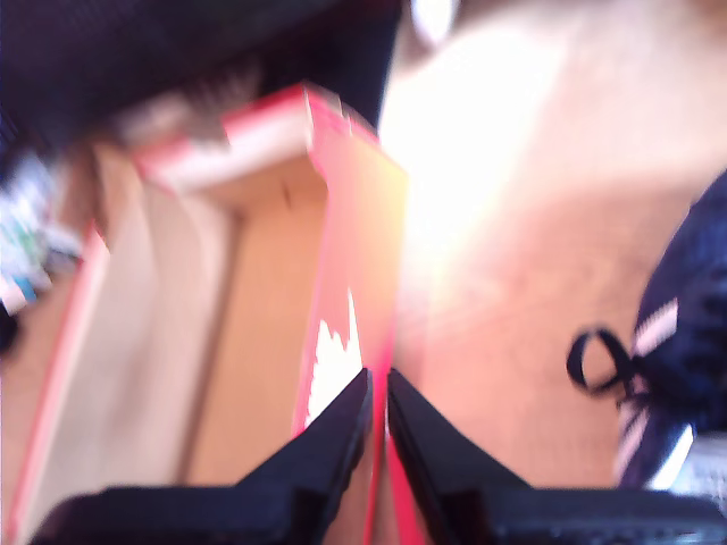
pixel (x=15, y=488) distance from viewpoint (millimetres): 596
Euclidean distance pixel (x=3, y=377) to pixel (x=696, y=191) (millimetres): 829
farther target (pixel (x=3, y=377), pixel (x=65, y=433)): pixel (x=3, y=377)
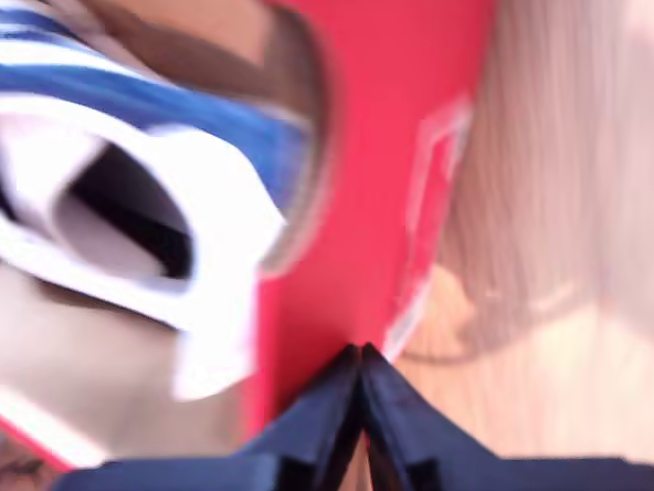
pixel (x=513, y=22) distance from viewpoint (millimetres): 142
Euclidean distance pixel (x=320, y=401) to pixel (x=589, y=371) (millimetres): 126
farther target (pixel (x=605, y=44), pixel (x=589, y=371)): pixel (x=589, y=371)
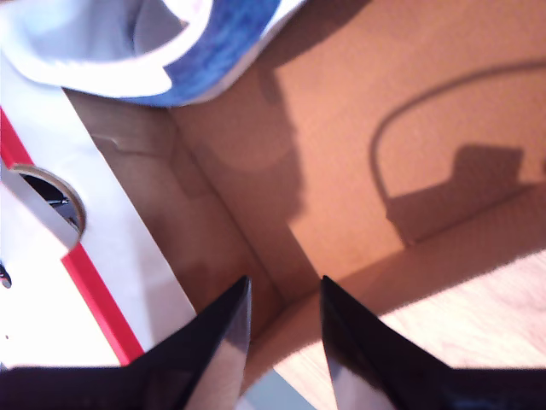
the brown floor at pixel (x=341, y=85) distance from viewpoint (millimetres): 202
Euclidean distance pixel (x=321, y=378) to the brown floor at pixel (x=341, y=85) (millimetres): 181
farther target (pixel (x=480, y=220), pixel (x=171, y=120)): pixel (x=171, y=120)
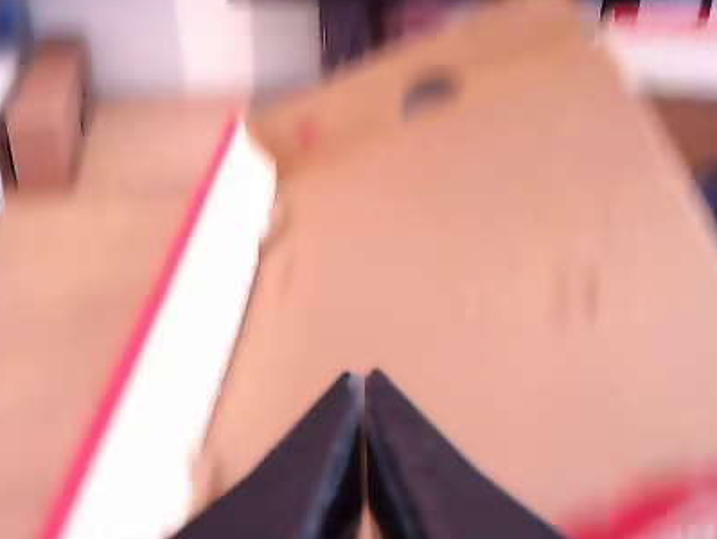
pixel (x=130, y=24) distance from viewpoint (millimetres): 580
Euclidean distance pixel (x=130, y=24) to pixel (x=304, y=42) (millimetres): 129
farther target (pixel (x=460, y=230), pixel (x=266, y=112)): pixel (x=266, y=112)
